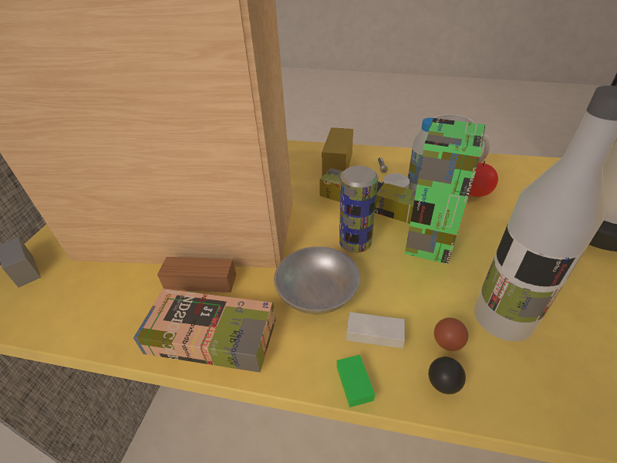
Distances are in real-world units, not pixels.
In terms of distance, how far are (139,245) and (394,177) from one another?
454 millimetres

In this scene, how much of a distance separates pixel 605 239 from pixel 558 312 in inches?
6.50

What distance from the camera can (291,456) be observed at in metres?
1.118

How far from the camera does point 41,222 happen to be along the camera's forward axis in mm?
772

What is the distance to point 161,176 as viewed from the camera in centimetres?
48.8

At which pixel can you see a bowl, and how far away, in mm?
(317, 279), 560 mm

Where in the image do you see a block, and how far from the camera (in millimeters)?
(337, 150), 736 millimeters

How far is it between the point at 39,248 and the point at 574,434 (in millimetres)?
796

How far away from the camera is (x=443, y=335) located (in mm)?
451

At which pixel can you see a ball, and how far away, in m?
(450,334), 0.446 m

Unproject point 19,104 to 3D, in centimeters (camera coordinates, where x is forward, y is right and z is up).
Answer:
(43.7, -33.4, 14.7)

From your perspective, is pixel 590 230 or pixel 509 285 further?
pixel 509 285

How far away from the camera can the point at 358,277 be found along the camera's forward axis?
1.712ft

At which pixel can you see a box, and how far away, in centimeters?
[207, 329], 46.1 centimeters

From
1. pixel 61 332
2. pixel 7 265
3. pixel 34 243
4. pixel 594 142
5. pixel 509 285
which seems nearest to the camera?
pixel 594 142

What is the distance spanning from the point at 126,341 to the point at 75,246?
0.198 metres

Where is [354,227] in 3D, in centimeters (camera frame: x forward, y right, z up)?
(56.4, 6.8, 0.6)

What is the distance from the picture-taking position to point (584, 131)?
12.72 inches

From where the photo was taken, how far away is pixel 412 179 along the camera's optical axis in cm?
71.3

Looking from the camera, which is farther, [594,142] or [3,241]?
[3,241]

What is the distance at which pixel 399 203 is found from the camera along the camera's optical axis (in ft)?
2.086
